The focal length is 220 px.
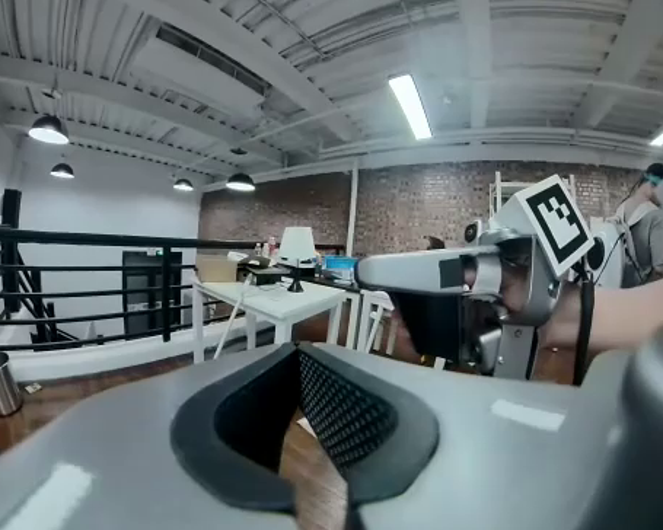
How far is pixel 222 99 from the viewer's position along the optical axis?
1.87 metres

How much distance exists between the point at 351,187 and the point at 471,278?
3721 mm

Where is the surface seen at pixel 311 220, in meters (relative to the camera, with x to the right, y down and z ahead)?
(-0.389, -0.873, 4.212)

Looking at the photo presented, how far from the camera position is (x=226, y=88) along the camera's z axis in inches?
66.41

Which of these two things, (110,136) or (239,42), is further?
(110,136)

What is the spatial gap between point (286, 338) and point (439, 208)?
308.8cm

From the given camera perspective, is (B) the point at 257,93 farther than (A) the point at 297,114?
No

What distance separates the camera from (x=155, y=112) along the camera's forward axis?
1946mm

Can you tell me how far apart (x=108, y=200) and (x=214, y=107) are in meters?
4.35

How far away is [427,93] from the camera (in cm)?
213.0

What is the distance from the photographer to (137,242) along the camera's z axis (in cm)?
118.0

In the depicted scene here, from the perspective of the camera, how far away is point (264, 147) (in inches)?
148.74

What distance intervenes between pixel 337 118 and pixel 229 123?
1874 mm

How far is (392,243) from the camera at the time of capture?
351.2 cm

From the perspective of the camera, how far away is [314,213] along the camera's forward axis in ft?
13.67

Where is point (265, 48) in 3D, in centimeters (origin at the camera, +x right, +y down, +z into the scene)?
(-53.6, -203.1, 140.5)

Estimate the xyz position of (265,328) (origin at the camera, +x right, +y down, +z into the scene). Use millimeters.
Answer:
(-723, 734, 2385)

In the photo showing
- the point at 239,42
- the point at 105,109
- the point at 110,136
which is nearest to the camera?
the point at 239,42

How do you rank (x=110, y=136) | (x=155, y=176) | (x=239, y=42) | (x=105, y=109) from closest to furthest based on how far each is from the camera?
(x=239, y=42) → (x=105, y=109) → (x=110, y=136) → (x=155, y=176)

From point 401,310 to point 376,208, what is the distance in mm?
3592

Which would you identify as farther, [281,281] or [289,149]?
[289,149]

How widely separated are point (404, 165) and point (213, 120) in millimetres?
3221

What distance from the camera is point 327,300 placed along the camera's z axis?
3.860 feet
